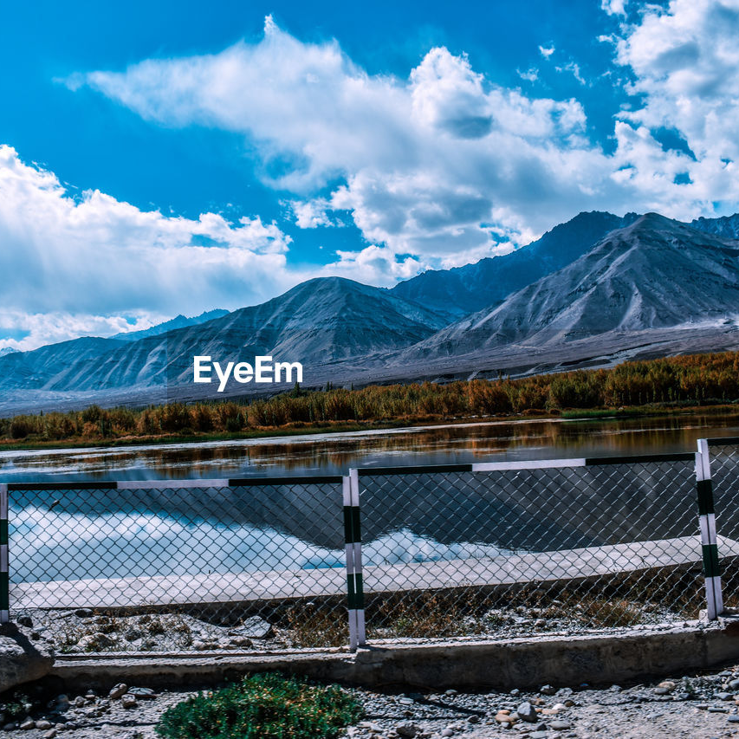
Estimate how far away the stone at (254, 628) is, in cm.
568.8
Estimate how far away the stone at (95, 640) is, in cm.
507.8
